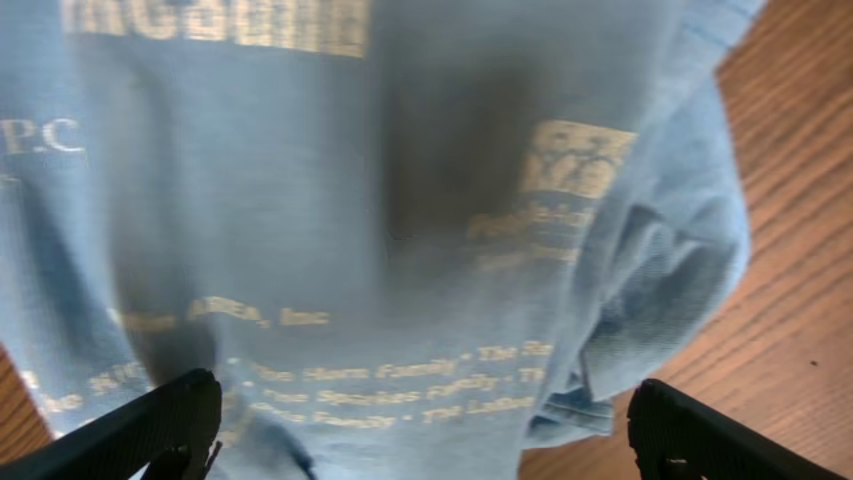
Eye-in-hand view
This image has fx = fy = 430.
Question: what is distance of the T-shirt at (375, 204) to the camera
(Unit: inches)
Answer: 3.6 in

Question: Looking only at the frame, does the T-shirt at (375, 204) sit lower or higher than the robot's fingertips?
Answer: higher

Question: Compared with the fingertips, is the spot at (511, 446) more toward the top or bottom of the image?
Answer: bottom

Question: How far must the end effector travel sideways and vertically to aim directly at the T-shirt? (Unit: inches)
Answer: 0.4 in to the left and 1.5 in up

